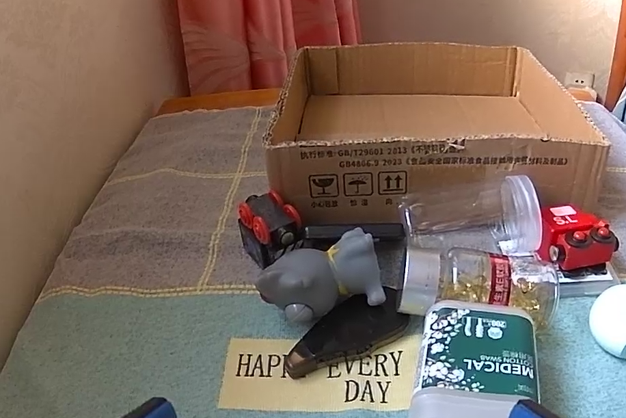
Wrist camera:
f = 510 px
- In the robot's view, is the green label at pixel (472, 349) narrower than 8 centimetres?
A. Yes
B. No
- A
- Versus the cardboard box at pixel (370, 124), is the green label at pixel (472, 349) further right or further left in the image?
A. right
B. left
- A
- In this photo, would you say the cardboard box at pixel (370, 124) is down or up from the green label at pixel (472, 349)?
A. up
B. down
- A
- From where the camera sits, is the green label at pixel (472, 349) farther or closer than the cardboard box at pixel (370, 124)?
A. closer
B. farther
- A
